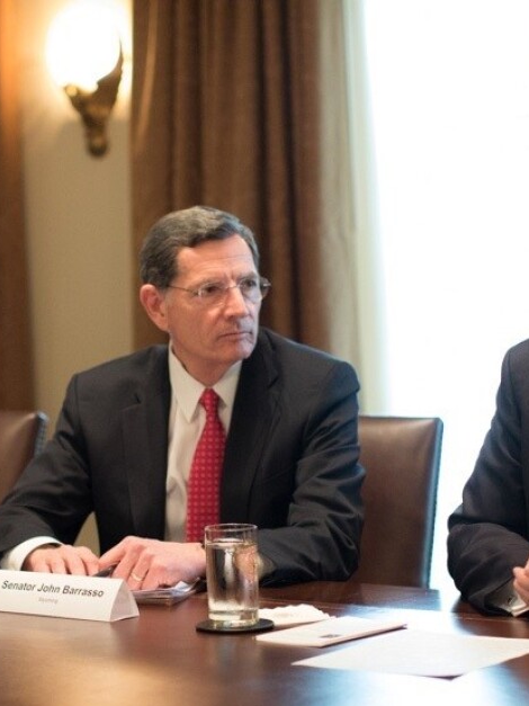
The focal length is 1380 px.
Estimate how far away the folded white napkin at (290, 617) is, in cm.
219.1
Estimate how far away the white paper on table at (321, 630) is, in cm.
204.7
